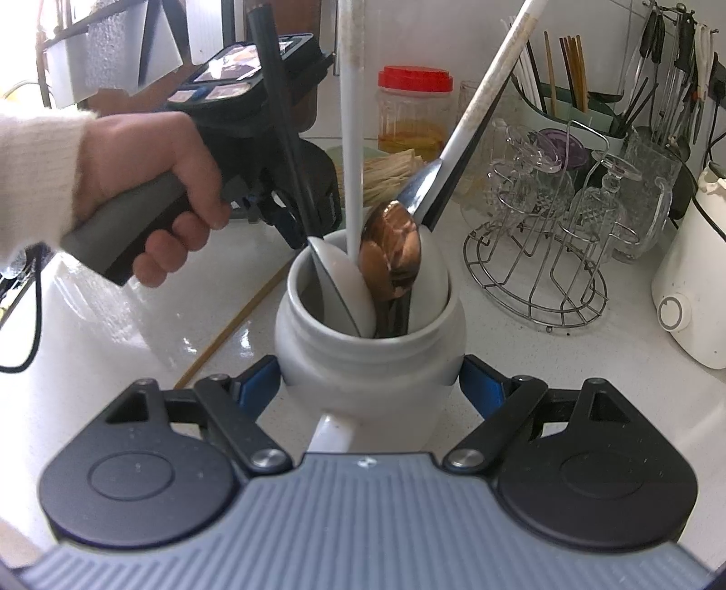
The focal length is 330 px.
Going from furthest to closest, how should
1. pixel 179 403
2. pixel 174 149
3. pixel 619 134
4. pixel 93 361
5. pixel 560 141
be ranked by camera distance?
pixel 619 134
pixel 560 141
pixel 93 361
pixel 174 149
pixel 179 403

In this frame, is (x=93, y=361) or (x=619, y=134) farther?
(x=619, y=134)

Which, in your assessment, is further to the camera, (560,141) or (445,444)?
(560,141)

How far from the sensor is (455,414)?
0.21 m

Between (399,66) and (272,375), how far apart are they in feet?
1.38

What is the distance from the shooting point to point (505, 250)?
0.35m

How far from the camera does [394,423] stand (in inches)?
4.23

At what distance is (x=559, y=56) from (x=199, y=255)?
21.45 inches

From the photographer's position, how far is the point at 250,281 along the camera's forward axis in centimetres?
30.4

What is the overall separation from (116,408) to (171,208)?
4.50 inches

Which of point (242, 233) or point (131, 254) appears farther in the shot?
point (242, 233)

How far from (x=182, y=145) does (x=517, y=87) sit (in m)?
0.40

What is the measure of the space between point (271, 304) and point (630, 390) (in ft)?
1.09

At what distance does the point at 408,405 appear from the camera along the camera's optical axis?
103 mm

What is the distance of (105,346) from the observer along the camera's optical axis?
234 mm

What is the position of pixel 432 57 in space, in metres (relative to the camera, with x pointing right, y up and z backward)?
(0.088, 0.303, -0.379)

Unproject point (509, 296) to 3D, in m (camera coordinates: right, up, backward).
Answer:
(0.135, -0.016, -0.300)

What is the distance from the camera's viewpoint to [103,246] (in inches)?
4.82

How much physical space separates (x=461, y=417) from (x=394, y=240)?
0.17 metres

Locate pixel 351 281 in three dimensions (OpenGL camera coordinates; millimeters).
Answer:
(-5, 0, -100)

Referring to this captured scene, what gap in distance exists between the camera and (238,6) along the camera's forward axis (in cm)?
23.2

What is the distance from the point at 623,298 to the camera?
30.1 centimetres

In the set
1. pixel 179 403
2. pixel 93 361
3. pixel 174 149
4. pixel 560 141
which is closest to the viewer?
pixel 179 403
